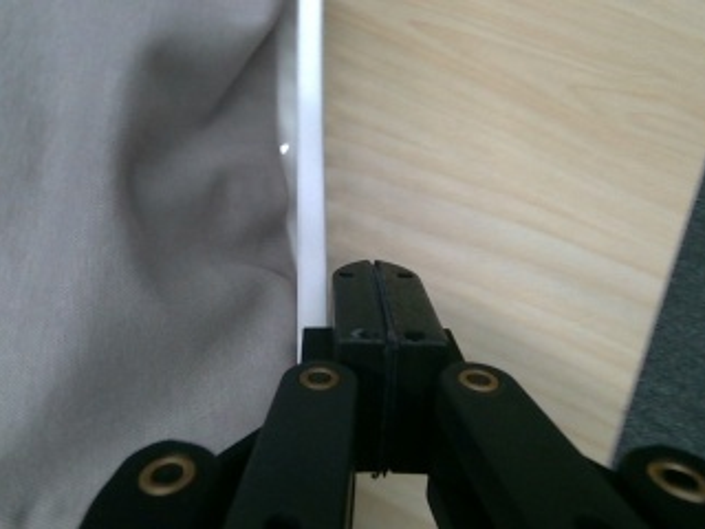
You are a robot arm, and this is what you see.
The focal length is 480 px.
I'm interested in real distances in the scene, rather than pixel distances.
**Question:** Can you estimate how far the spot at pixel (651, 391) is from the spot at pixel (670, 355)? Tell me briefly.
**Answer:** Roughly 87 millimeters in a straight line.

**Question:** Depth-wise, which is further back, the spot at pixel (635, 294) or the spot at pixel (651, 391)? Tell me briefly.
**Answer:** The spot at pixel (651, 391), I'd say.

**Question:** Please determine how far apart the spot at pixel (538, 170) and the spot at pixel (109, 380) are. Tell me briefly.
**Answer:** About 173 millimeters.

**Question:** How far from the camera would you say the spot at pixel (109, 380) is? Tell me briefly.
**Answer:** Looks like 144 millimeters.

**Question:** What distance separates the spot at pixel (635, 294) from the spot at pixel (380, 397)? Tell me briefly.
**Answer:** Roughly 142 millimeters.

